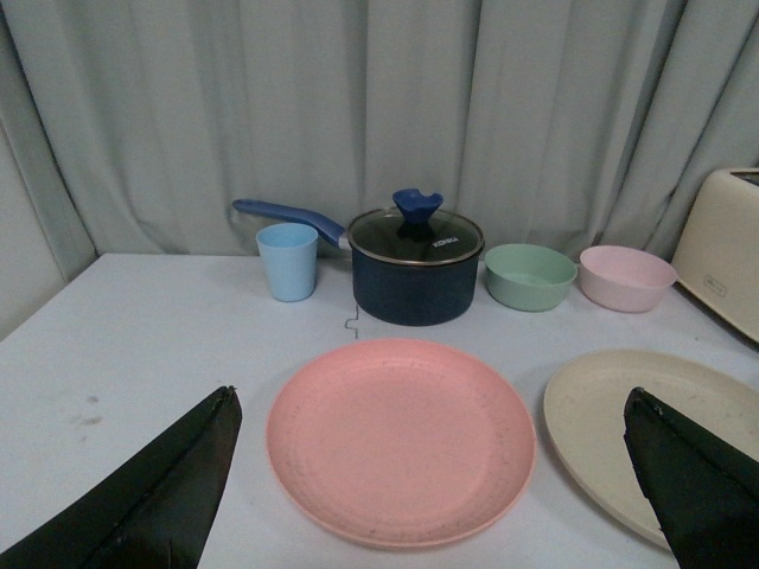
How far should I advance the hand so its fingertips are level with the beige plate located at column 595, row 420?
9.5 in
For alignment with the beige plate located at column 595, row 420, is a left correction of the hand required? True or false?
false
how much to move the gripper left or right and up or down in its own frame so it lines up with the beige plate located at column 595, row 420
right 7.6 in / down 10.0 in
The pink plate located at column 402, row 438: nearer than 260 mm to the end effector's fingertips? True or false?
false
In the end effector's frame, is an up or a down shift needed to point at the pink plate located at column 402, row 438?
down
